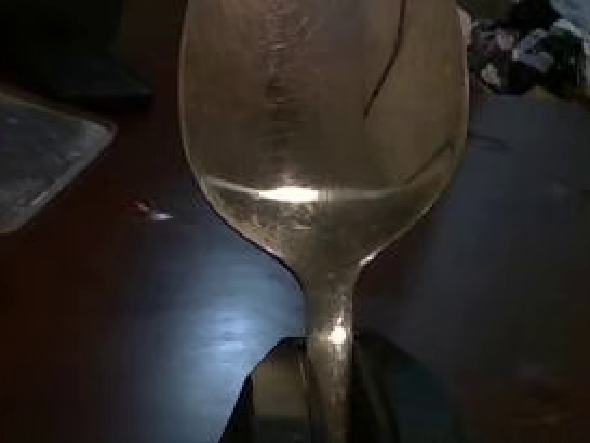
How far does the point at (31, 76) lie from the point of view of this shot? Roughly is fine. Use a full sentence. The point at (31, 76) sits 58 cm from the camera.
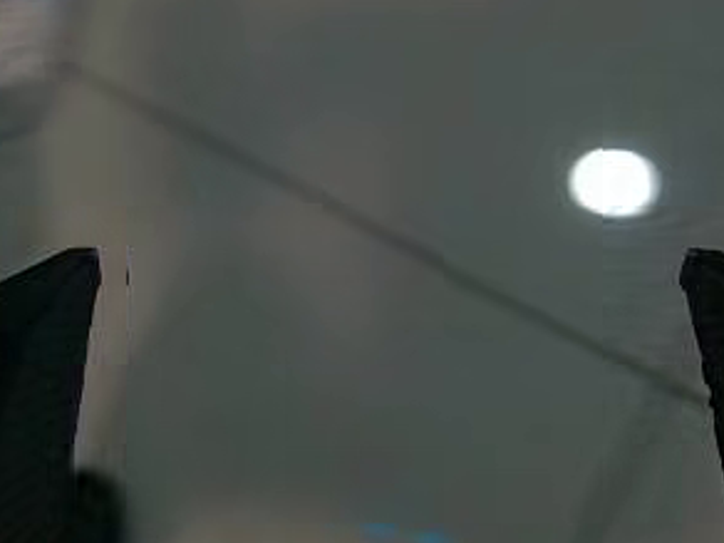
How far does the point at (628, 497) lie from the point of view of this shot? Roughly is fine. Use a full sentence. The point at (628, 497) sits 66 cm from the camera.
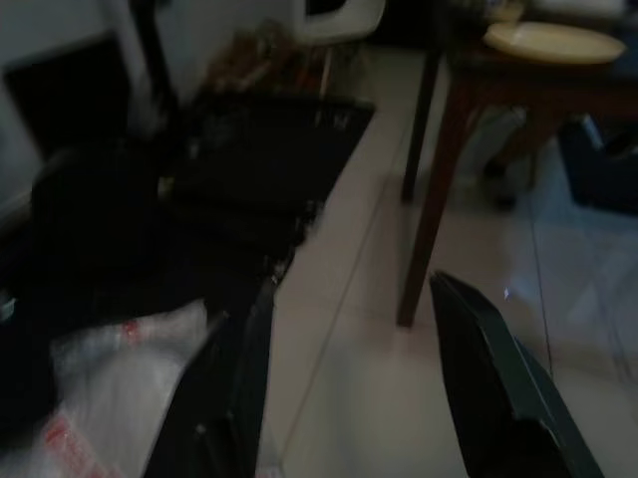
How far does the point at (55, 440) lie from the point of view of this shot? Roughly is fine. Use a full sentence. The point at (55, 440) sits 63 cm from the camera.
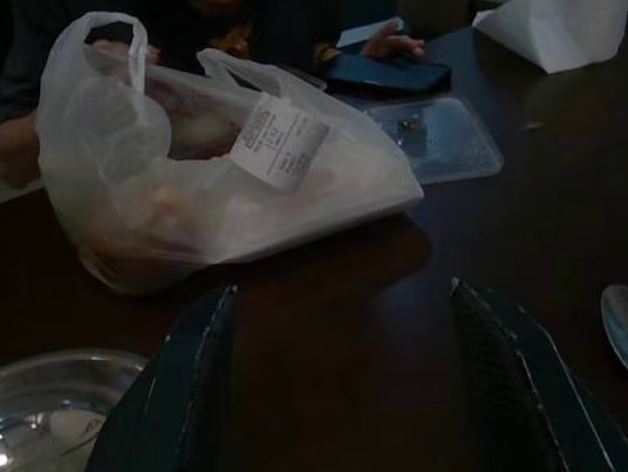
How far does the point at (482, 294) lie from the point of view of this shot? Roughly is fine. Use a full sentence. The point at (482, 294) sits 10 cm from the camera.
